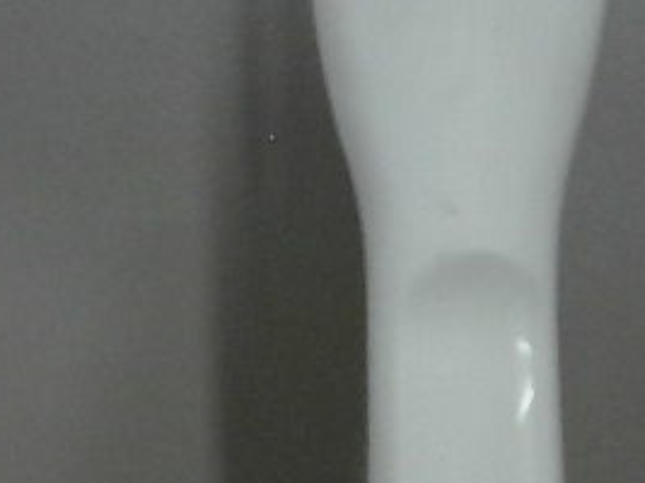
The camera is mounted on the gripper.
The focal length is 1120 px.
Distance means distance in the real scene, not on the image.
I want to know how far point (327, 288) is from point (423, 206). ~15.6 cm
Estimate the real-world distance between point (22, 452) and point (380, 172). ~19.5 cm
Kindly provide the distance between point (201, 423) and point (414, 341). ~17.1 cm
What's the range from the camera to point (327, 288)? ~30.4 cm
